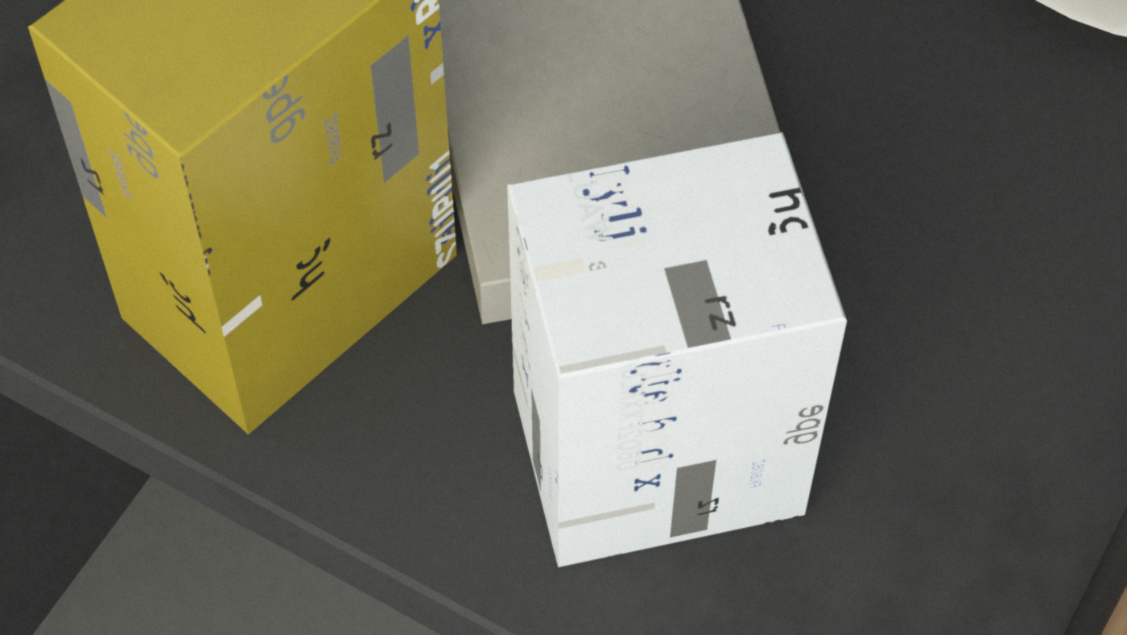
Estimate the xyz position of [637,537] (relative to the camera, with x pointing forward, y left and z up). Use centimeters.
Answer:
(69.9, -2.2, -6.7)

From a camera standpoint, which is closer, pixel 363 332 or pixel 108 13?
pixel 108 13

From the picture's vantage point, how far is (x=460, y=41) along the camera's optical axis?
0.775m

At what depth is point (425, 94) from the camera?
26.52 inches

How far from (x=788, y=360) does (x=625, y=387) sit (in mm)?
46

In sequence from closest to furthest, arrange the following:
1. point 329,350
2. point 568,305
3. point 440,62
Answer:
point 568,305
point 440,62
point 329,350

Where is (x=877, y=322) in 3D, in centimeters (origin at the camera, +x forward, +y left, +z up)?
(74.9, -10.2, -0.2)

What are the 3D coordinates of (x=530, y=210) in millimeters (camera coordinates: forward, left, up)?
(627, 9, 29)

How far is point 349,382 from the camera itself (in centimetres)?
73.8

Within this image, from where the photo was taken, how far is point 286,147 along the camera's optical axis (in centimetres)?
63.2

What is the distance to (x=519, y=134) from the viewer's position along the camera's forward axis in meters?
0.756

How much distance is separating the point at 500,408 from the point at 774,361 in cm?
13.7

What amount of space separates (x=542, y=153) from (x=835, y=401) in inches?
4.90

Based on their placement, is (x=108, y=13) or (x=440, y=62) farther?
(x=440, y=62)

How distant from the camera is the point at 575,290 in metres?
0.614

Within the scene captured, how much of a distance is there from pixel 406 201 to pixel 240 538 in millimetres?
762

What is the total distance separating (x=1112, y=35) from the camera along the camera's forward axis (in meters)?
0.809

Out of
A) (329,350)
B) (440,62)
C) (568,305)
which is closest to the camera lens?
(568,305)

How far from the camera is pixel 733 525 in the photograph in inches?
27.86

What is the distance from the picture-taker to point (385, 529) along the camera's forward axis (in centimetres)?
71.1

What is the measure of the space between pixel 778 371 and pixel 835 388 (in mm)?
114

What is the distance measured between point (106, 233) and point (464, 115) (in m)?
0.131
